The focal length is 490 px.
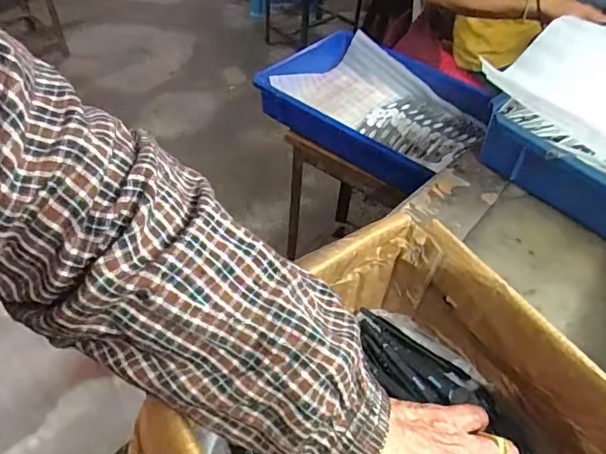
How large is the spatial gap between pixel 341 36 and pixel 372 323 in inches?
31.96

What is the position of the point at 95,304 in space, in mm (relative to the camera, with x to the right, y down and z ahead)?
(-84, 32, 197)

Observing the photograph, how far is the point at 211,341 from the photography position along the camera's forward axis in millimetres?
218

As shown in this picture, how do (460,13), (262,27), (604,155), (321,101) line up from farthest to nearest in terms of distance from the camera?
(262,27)
(460,13)
(321,101)
(604,155)

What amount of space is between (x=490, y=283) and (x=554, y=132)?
32.2cm

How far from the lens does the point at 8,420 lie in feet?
2.20

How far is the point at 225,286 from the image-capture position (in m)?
0.22

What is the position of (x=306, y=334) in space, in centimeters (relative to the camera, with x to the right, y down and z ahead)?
(0.1, 4.9, 22.1)

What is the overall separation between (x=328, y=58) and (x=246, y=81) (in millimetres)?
906

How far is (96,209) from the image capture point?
20.3 cm

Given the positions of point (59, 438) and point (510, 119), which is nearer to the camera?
point (510, 119)

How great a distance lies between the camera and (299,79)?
3.292 feet

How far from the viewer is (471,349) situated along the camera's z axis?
0.38 m

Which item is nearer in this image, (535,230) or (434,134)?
(535,230)

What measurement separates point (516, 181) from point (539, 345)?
1.081 feet

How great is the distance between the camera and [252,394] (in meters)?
0.21

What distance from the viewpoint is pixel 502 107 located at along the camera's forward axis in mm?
590

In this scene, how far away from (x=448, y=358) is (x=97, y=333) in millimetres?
270

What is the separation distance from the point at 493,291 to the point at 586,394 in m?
0.08

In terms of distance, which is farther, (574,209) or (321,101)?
(321,101)

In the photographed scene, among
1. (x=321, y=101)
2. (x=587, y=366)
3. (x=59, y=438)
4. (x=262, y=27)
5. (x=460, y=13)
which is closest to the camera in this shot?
(x=587, y=366)

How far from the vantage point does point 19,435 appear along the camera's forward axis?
2.146ft

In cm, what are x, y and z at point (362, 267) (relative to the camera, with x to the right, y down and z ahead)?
(4.5, 3.1, 36.8)
